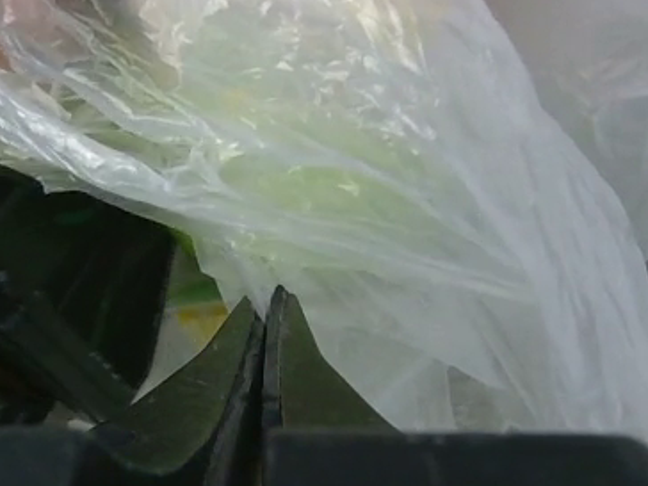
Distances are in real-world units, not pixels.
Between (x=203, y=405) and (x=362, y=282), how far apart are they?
96 mm

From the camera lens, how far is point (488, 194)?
17.7cm

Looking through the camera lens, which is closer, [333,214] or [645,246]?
[333,214]

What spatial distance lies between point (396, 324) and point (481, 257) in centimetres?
2.9

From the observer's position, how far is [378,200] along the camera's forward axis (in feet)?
0.575

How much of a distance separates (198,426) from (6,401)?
0.098m

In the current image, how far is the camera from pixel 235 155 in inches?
6.84

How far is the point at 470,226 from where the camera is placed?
0.582 feet

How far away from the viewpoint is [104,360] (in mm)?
167

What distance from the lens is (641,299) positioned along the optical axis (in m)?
0.197

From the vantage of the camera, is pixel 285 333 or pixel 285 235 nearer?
pixel 285 333

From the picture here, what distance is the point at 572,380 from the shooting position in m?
0.186

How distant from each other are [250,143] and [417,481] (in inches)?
5.86

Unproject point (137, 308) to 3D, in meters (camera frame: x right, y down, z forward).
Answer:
(-0.050, 0.018, 0.186)

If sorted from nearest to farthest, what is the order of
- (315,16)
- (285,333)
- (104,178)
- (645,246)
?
(285,333)
(104,178)
(315,16)
(645,246)

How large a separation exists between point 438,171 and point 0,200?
4.02 inches

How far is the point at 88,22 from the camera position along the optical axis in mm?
187

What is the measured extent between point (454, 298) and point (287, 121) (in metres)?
0.062

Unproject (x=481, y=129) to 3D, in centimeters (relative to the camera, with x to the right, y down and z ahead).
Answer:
(4.0, -2.9, 17.8)

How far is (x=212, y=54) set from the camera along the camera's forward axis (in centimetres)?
18.3

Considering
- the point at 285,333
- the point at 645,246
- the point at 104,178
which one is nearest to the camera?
the point at 285,333

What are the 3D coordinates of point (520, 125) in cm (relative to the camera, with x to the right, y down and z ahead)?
(5.0, -3.0, 18.0)

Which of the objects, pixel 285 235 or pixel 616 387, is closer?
pixel 285 235
